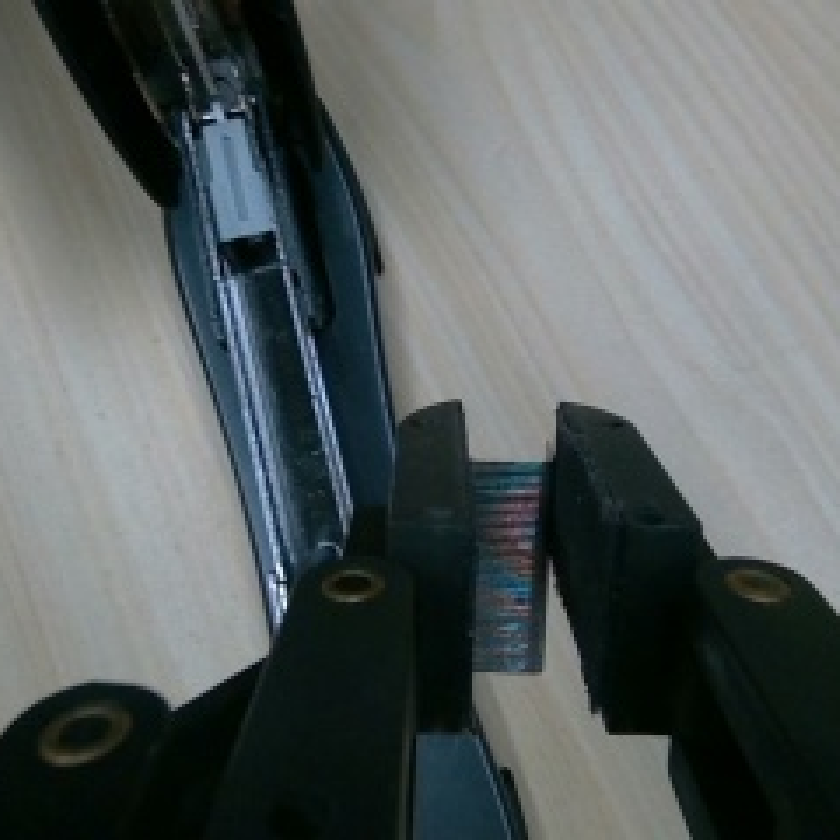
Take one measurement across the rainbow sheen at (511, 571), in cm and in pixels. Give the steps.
True span ≈ 2.7 cm
Edges: (511, 463), (511, 670)
Span in pixels = 670 - 463 = 207 px
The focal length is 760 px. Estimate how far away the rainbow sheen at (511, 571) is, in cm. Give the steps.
Depth = focal length * true span / span in pixels = 760 * 2.7 / 207 = 9.9 cm
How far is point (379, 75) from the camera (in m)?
0.221
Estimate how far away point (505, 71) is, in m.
0.219
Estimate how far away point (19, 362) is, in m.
0.205
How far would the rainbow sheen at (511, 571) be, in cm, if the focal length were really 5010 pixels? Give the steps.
Depth = focal length * true span / span in pixels = 5010 * 2.7 / 207 = 65.3 cm
